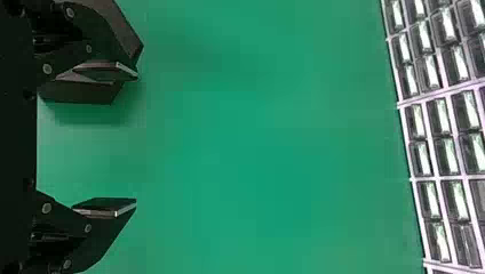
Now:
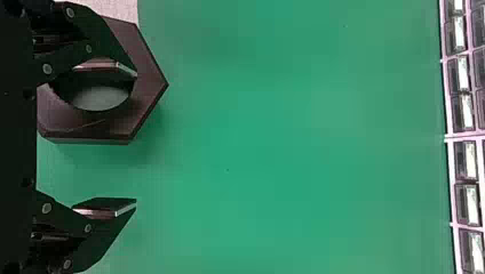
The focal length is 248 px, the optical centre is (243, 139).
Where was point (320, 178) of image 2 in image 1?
[288, 137]
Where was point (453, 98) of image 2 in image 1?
[400, 71]
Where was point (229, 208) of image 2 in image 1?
[207, 161]
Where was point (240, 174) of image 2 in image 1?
[215, 131]
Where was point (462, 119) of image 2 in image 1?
[408, 87]
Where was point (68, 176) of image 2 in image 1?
[58, 131]
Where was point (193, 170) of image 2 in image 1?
[172, 128]
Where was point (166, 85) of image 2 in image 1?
[141, 45]
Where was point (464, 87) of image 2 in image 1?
[407, 59]
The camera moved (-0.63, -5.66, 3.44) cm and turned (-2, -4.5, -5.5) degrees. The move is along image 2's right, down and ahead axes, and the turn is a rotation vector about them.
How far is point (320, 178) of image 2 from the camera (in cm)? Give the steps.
In image 1: (288, 137)
Lens distortion: small
Without the rotation = (288, 137) rotated by (2, 4.5, 5.5) degrees = (309, 134)
Parallax in y = 134 − 178 = -44 px
Pixels from centre = 134 − 139 = -5 px
Depth = (focal length × move down − pixels from centre × move ahead) ÷ parallax = (248 × (-5.66) − (-5) × 3.44) ÷ (-44) = (-1403.68 − (-17.2)) ÷ (-44) = -1386.48 ÷ (-44) = 31.5 cm
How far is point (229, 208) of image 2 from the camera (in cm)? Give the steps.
In image 1: (207, 161)
Lens distortion: small
Without the rotation = (207, 161) rotated by (2, 4.5, 5.5) degrees = (225, 150)
Parallax in y = 150 − 208 = -58 px
Pixels from centre = 150 − 139 = 11 px
Depth = (focal length × move down − pixels from centre × move ahead) ÷ parallax = (248 × (-5.66) − 11 × 3.44) ÷ (-58) = (-1403.68 − 37.84) ÷ (-58) = -1441.52 ÷ (-58) = 24.9 cm
